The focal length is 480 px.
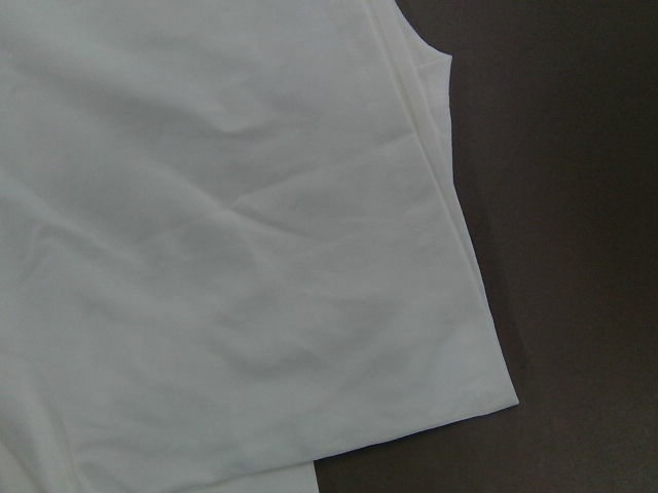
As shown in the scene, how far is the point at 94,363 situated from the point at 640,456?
1.004 feet

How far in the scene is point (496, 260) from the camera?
0.836 ft

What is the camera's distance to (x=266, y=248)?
0.270m

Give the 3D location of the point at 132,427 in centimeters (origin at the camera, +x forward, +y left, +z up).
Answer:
(28.0, 11.7, -10.8)

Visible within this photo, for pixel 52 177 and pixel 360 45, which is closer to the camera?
pixel 360 45

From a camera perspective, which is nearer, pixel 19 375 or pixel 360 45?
pixel 360 45

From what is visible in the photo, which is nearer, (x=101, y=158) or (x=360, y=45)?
(x=360, y=45)

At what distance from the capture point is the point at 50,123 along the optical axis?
289mm

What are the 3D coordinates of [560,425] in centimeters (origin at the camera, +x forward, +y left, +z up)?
(24.9, -12.1, -9.5)

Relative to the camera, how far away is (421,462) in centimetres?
25.8

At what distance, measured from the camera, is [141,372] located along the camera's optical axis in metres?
0.279

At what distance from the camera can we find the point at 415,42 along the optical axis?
0.260m

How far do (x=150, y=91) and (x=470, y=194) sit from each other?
193 millimetres

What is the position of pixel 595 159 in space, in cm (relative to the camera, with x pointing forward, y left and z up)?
(24.8, -13.9, 4.5)

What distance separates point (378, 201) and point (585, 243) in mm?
110

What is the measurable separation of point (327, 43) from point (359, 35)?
18 mm

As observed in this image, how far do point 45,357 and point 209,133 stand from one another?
171 millimetres

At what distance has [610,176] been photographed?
247 mm

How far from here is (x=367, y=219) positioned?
26.2 centimetres

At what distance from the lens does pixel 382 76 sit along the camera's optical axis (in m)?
0.261

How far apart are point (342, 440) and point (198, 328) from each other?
10.3 cm
